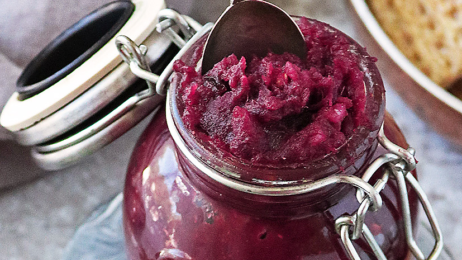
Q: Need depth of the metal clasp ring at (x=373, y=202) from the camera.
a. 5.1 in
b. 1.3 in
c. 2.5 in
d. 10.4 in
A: d.
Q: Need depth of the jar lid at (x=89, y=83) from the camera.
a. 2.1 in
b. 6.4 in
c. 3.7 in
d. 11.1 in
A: d.
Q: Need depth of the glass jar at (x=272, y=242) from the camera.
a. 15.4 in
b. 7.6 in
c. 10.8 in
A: c.
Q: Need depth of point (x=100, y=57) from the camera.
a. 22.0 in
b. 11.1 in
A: b.
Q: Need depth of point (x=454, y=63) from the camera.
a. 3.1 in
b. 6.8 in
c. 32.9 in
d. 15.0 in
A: d.
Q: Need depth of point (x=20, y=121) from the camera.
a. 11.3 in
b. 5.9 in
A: a.
